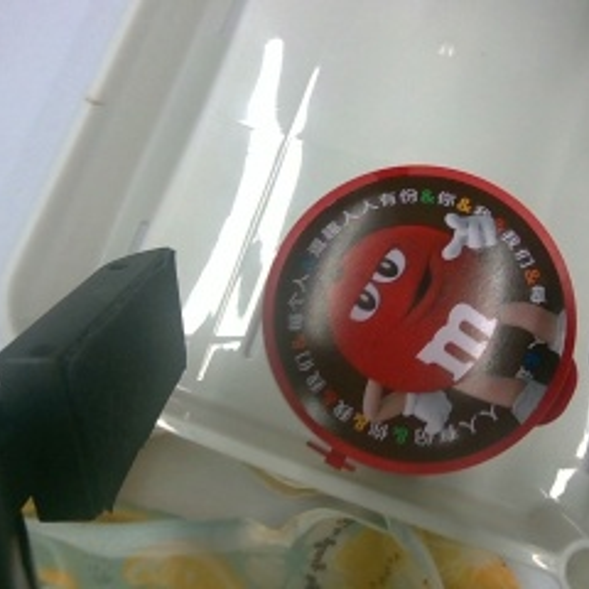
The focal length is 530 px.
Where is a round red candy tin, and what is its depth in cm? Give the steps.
Location: (420, 320)
Edges: (266, 320), (575, 320)
Apparent span = 575 - 266 = 309 px
Real span: about 6.4 cm
Depth = focal length * real span / apparent span = 530 * 6.4 / 309 = 11.0 cm
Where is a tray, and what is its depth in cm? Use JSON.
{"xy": [261, 99], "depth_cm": 20.9}
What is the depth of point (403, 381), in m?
0.107
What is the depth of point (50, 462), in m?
0.069
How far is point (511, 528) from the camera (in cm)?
15.3
